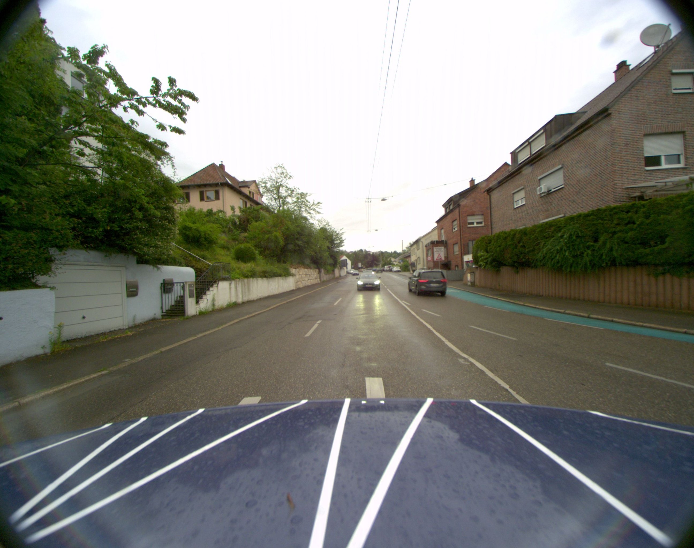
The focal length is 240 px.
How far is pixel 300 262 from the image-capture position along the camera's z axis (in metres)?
29.5

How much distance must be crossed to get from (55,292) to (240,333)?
4821 millimetres

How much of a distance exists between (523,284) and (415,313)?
887 centimetres

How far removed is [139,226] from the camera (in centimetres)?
857

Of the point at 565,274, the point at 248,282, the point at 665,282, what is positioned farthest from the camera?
the point at 248,282

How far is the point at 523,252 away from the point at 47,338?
60.0 feet

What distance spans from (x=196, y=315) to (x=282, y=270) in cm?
1065

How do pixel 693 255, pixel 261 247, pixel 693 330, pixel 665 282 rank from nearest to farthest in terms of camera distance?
pixel 693 330, pixel 693 255, pixel 665 282, pixel 261 247

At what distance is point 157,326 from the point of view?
923cm

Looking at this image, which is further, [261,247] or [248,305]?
[261,247]

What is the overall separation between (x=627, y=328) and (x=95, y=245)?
16405 mm

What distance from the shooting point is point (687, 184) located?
9.25m

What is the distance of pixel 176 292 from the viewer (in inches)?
423

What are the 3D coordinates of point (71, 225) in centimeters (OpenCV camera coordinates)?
(-731, -135, 644)

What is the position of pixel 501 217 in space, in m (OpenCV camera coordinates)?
(12.78, -4.93, 20.30)

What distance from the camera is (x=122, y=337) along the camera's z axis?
293 inches

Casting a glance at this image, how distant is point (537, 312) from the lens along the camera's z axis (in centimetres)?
992

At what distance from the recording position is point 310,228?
30785 millimetres

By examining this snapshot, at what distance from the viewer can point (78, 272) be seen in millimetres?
7072

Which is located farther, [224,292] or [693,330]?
[224,292]

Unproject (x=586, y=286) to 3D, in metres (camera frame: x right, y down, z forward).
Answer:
(10.62, 0.43, 10.86)

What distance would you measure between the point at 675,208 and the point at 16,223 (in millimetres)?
17880
